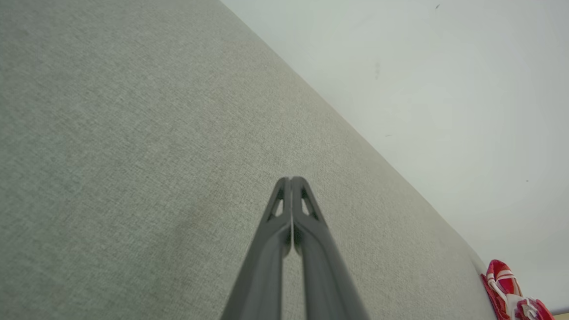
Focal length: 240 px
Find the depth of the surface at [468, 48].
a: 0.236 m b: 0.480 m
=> b: 0.480 m
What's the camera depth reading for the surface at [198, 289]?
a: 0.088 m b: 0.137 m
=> b: 0.137 m
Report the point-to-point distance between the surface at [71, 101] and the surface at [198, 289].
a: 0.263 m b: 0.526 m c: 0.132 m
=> c: 0.132 m
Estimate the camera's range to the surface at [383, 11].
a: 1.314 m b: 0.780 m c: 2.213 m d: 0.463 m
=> d: 0.463 m
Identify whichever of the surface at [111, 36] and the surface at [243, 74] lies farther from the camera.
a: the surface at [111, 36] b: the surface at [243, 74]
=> b: the surface at [243, 74]
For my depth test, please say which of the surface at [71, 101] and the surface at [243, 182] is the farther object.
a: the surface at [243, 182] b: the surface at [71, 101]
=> a: the surface at [243, 182]
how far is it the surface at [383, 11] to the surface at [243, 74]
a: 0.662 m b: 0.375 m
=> b: 0.375 m
